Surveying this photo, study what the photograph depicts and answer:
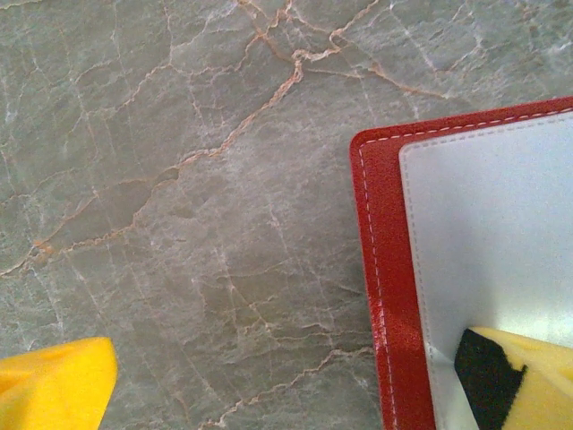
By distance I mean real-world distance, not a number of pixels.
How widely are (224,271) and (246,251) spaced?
1.1 centimetres

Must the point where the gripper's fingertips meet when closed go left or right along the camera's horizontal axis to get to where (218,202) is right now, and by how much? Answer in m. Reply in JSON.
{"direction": "left", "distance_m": 0.023}

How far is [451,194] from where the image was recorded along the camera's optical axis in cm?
9.6

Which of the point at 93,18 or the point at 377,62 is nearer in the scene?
the point at 377,62

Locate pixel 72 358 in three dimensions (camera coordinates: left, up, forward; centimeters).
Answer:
(4.6, -3.2, 7.7)

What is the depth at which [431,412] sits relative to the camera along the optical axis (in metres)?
0.099

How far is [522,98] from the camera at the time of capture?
9.1 cm

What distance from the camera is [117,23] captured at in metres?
0.127

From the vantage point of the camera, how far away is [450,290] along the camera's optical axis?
97 mm

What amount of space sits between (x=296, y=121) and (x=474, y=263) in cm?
6.5

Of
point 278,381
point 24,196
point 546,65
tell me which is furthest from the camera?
point 24,196

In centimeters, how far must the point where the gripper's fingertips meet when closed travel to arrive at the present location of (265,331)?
2.2

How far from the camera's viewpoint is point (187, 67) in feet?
0.392

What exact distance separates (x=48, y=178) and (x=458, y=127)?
0.148 metres

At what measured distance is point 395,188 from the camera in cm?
9.9

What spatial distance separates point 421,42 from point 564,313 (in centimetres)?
8.1

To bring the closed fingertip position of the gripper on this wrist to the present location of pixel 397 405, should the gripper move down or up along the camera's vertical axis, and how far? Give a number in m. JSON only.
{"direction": "down", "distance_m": 0.020}

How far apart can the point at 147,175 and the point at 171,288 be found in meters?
0.041

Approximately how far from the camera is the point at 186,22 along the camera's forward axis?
11.9 cm

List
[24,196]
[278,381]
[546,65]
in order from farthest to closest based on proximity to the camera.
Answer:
[24,196] > [278,381] > [546,65]

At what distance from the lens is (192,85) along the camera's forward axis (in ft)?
0.391

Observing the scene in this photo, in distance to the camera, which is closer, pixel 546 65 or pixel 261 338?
pixel 546 65

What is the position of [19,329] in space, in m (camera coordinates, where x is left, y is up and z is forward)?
(0.111, -0.048, 0.147)

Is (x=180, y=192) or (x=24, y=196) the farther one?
(x=24, y=196)

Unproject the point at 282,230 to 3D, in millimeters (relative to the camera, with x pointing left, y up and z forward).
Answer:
(0, -5, 111)

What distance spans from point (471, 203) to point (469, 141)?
0.054 ft

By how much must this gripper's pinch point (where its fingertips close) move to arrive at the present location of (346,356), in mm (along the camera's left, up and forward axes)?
(-18, -8, 13)
